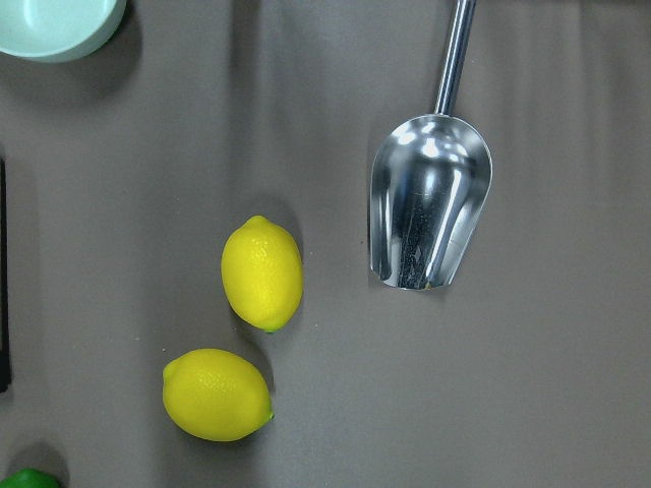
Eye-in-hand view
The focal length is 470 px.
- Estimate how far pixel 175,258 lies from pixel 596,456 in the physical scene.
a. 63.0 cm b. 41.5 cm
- b
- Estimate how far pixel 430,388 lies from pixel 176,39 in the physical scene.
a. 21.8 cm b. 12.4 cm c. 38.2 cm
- c
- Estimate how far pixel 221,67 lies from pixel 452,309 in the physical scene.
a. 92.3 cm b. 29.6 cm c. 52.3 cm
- b
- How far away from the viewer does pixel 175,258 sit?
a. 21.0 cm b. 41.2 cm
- b
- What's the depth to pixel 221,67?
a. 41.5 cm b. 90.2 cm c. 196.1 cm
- a
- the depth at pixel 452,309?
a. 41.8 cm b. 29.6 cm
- a
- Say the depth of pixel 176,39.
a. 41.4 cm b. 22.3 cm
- a
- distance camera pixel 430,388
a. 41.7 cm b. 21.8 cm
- a
